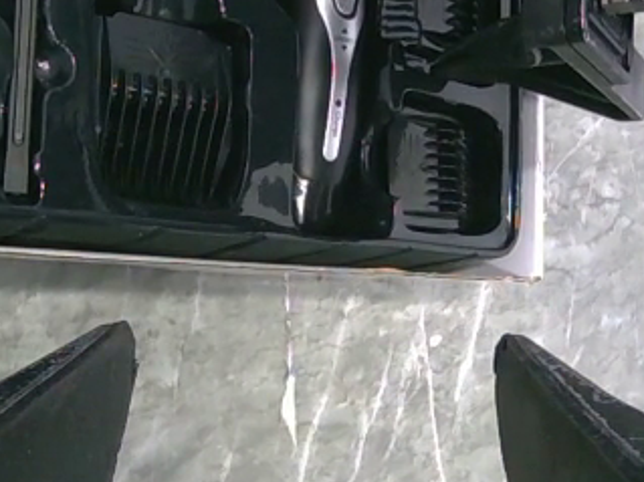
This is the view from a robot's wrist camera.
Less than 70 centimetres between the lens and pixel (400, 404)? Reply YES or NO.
YES.
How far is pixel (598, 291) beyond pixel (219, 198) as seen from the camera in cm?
20.9 centimetres.
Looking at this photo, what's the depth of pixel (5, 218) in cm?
20.1 centimetres.
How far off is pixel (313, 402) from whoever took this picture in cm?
32.7 centimetres.
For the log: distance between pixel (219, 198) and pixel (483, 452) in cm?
21.6 centimetres.
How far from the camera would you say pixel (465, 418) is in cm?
38.3 centimetres.
